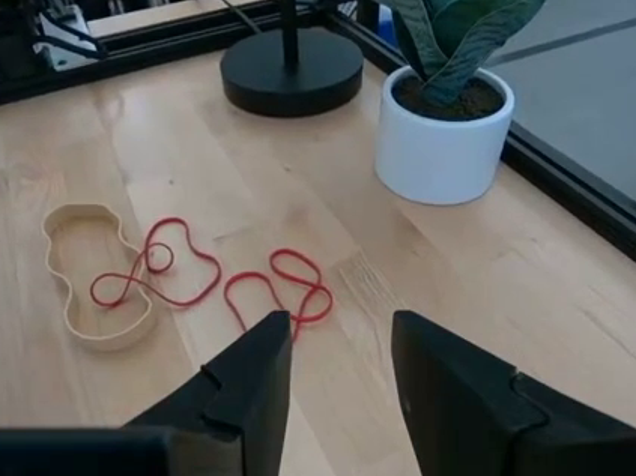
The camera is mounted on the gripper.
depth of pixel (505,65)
Somewhere near 230.4 centimeters.

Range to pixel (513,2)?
Somewhere near 28.3 centimeters.

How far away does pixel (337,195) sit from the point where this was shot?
About 39.9 centimeters from the camera.

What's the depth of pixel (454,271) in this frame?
34.2 centimeters.

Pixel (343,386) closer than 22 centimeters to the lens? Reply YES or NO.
NO

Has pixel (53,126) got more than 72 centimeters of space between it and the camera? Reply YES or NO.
NO

